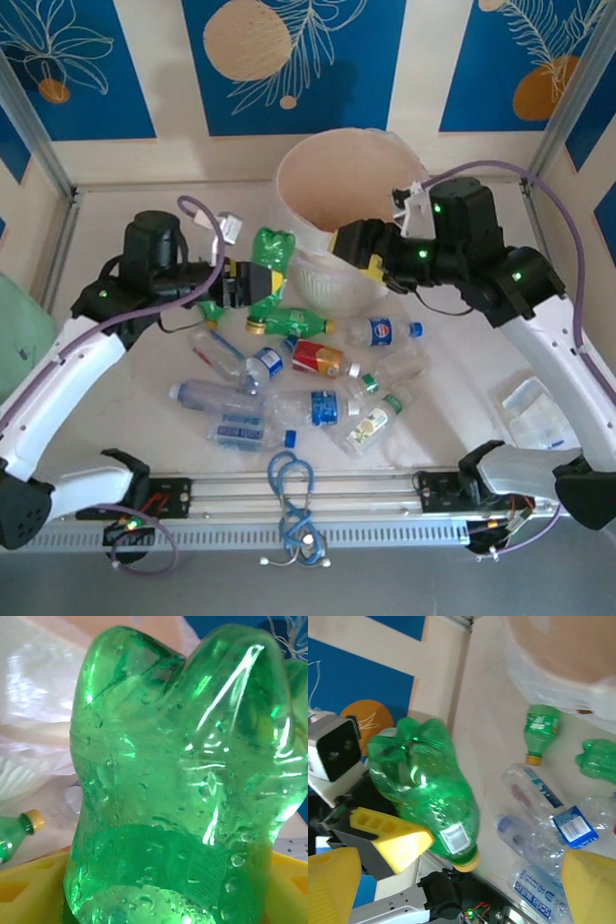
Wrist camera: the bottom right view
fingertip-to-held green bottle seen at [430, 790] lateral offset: 0.02 meters left.
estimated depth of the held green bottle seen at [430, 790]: 0.17 meters.
